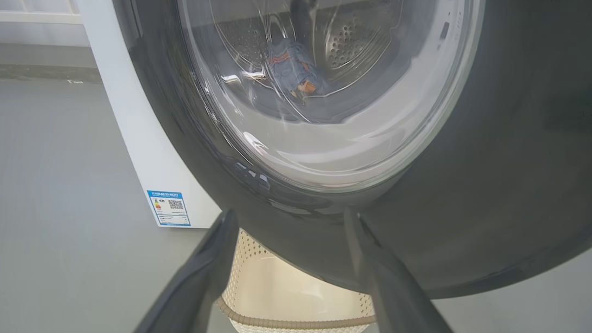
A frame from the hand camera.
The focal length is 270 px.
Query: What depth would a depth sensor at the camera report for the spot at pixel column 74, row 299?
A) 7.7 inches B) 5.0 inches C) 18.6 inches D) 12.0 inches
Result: C
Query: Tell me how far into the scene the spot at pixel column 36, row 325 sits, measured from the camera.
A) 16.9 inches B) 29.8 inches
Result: A
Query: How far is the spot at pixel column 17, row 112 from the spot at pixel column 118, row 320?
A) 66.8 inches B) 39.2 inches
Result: B
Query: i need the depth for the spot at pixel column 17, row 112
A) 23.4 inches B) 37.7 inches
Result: B
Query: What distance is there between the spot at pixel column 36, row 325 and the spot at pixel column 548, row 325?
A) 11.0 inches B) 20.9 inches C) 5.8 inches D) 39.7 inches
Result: D
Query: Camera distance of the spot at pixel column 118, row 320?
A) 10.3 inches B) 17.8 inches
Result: B
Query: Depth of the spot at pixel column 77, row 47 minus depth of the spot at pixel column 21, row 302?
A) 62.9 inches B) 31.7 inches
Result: B
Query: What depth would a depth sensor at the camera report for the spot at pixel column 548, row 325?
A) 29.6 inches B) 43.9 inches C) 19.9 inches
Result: C
